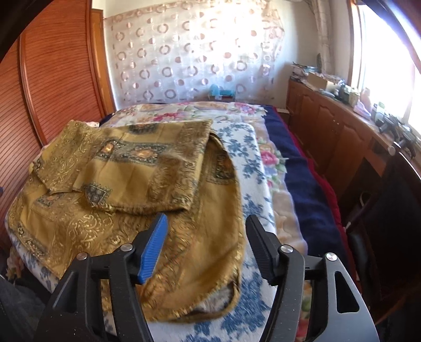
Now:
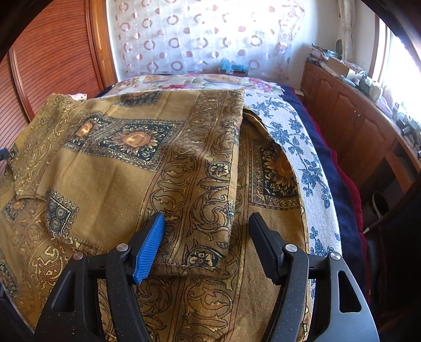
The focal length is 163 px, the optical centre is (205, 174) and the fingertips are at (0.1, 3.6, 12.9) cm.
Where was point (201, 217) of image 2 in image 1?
[180, 182]
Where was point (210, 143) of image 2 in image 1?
[186, 153]
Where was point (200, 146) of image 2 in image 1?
[180, 155]
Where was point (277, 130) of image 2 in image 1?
[233, 144]
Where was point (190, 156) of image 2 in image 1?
[175, 159]
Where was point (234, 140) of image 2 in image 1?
[199, 151]
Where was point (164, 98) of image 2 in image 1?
[160, 128]
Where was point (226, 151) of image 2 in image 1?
[194, 156]
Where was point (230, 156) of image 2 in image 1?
[197, 159]
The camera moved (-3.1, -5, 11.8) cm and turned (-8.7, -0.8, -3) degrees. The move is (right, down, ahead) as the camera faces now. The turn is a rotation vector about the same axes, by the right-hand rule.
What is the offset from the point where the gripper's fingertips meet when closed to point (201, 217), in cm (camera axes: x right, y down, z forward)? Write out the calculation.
In image 1: (180, 182)
Lens distortion: small
With the camera's turn undone = (180, 182) rotated by (8.7, 0.8, 3) degrees = (182, 156)
Parallax in y = 156 - 217 = -61 px
Pixels from centre = 156 - 174 = -18 px
Depth = (focal length · move down - pixels from centre · move ahead) / parallax = (163 · (-5) - (-18) · 11.8) / (-61) = (-815 - (-212.4)) / (-61) = -602.6 / (-61) = 9.9 cm
Right of the camera = (x - centre x) · depth / focal length = (201 - 205) · 9.9 / 163 = -0.2 cm
Down from the camera = (y - centre y) · depth / focal length = (217 - 174) · 9.9 / 163 = 2.6 cm
From the fingertips = (right, down, depth) - fingertips = (-0.2, 2.6, 9.9) - (0.1, 3.6, 12.9) = (-0.3, -1.0, -3.0) cm
Would closing now pinch that exact spot? maybe
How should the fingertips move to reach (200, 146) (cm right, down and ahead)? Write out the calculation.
In image 1: (180, 155)
Lens distortion: small
With the camera's turn undone = (180, 155) rotated by (8.7, 0.8, 3) degrees = (183, 128)
Parallax in y = 128 - 146 = -18 px
Pixels from centre = 128 - 174 = -46 px
Depth = (focal length · move down - pixels from centre · move ahead) / parallax = (163 · (-5) - (-46) · 11.8) / (-18) = (-815 - (-542.8)) / (-18) = -272.2 / (-18) = 15.1 cm
Right of the camera = (x - centre x) · depth / focal length = (200 - 205) · 15.1 / 163 = -0.5 cm
Down from the camera = (y - centre y) · depth / focal length = (146 - 174) · 15.1 / 163 = -2.6 cm
From the fingertips = (right, down, depth) - fingertips = (-0.5, -2.6, 15.1) - (0.1, 3.6, 12.9) = (-0.6, -6.2, 2.2) cm
Would closing now pinch that exact spot? no
